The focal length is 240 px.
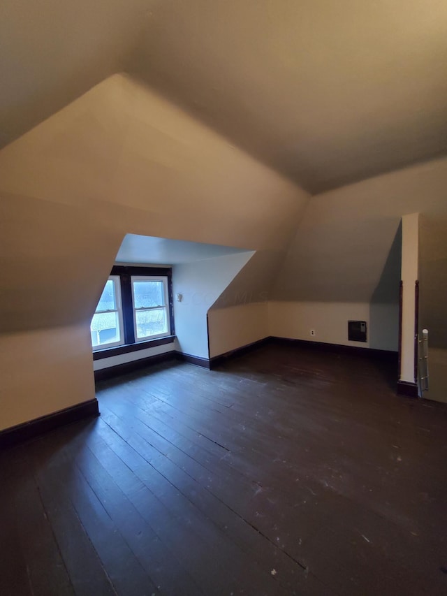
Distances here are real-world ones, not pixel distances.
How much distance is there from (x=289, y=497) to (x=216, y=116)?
7.67 ft

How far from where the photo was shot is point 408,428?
2.08 m

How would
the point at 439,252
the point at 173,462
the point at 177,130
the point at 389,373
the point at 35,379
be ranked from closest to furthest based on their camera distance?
1. the point at 177,130
2. the point at 173,462
3. the point at 35,379
4. the point at 439,252
5. the point at 389,373

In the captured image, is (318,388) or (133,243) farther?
(318,388)

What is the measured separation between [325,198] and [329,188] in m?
0.17

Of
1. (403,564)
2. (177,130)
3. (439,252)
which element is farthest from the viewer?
(439,252)

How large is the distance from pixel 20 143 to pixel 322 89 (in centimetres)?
154

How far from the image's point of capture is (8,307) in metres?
1.88

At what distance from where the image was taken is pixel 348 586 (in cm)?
102

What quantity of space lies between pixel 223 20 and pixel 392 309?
12.9ft

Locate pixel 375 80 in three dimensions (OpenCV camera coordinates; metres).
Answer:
(0.79, -1.13, 1.26)

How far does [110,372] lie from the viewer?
342 centimetres

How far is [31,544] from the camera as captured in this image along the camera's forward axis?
1245mm

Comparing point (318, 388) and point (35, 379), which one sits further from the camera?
point (318, 388)

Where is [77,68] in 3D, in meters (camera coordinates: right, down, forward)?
(-0.54, -0.85, 0.90)

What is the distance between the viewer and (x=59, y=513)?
1.41 meters

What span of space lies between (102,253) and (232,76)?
146 cm

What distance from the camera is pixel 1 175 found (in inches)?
47.4

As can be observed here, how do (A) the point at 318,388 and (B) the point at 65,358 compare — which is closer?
(B) the point at 65,358

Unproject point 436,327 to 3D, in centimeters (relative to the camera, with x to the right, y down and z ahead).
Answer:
(297, 41, 338)

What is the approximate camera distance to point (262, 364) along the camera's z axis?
12.6 feet

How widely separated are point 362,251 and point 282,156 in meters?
1.87

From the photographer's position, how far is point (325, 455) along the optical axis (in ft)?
5.88
